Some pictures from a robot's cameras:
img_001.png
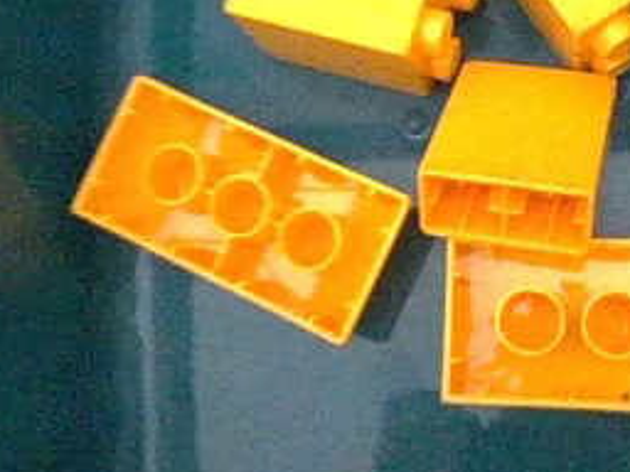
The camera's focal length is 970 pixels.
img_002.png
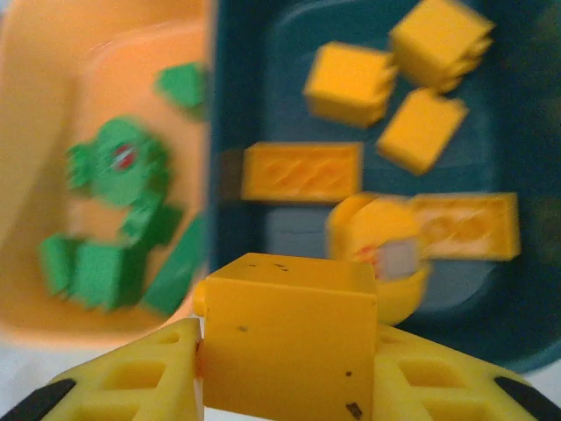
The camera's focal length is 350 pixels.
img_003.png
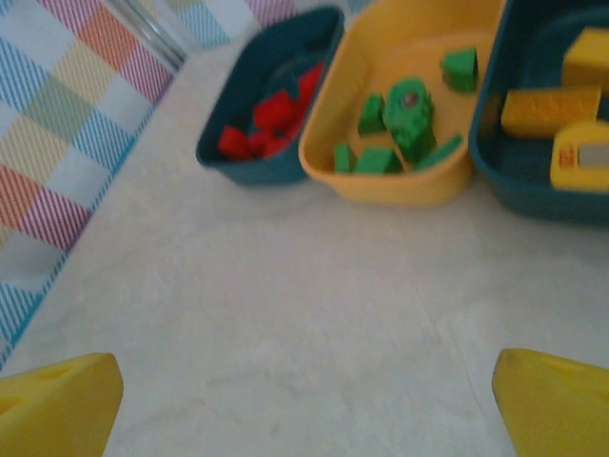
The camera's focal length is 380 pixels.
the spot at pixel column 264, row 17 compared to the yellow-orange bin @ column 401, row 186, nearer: The yellow-orange bin @ column 401, row 186.
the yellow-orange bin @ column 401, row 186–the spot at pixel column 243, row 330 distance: 21.6cm.
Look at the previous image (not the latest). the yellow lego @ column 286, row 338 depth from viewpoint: 7.0cm.
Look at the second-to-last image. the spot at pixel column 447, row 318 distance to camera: 18.5cm.
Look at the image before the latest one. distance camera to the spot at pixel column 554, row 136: 14.9cm.
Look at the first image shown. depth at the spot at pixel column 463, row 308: 18.3cm.
